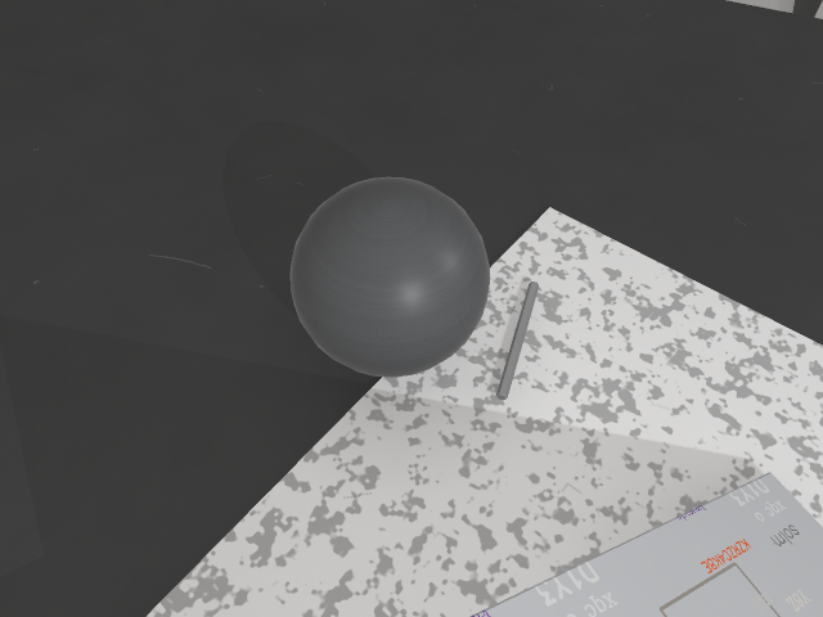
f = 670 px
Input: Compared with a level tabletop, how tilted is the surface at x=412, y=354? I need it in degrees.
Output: 88
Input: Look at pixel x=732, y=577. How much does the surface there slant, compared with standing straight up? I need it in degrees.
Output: 65
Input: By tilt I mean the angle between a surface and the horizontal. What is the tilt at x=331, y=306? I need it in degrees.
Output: 63
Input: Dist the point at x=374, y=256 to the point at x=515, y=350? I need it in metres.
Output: 0.076
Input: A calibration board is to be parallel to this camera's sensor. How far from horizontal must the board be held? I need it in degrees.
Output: 38
